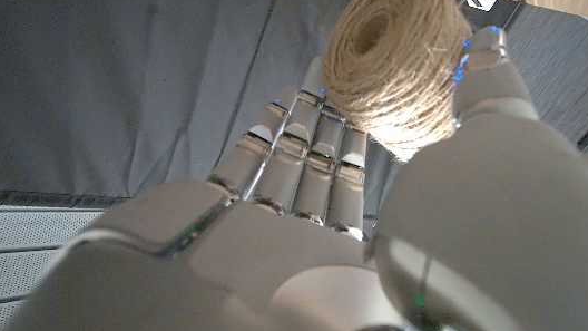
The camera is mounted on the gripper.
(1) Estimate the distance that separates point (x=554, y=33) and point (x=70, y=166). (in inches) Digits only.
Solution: 69.7
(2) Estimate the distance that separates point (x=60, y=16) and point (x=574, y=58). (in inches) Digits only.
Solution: 78.5
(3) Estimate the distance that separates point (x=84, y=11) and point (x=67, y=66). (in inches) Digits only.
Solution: 3.3
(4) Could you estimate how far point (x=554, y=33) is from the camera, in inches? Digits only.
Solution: 39.3
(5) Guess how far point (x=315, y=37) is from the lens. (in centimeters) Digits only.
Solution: 53.0
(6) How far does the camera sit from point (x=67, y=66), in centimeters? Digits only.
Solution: 42.0
